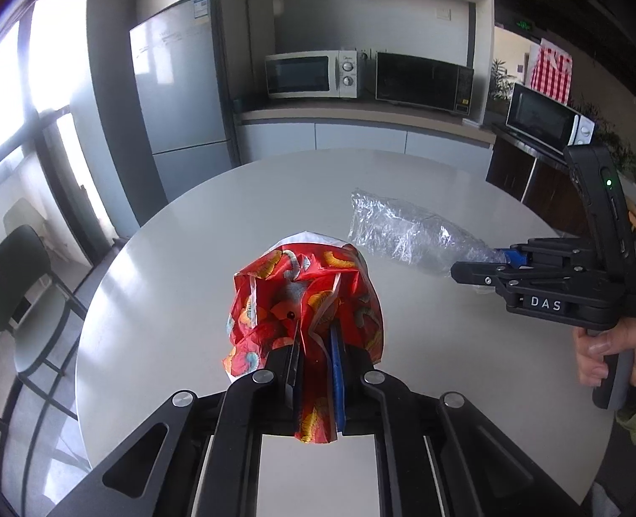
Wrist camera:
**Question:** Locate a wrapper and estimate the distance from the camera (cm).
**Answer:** (406, 231), 22.2 cm

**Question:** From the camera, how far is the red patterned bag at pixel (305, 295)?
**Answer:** roughly 12.0 cm

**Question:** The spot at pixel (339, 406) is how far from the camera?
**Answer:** roughly 7.3 cm

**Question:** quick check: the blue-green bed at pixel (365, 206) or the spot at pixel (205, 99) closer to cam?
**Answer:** not in the image

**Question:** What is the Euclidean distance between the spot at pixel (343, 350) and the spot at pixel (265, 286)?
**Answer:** roughly 5.8 cm

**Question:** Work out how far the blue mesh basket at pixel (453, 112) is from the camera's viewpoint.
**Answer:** blue mesh basket not found

